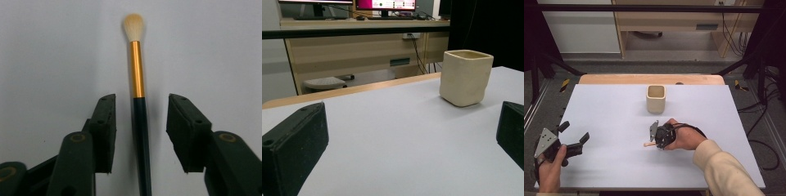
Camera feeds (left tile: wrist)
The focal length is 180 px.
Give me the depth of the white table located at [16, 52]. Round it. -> The camera is separated from the white table located at [16, 52] by 10 centimeters.
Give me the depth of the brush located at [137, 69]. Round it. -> The camera is separated from the brush located at [137, 69] by 11 centimeters.
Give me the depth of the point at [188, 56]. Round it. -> The camera is separated from the point at [188, 56] by 12 centimeters.
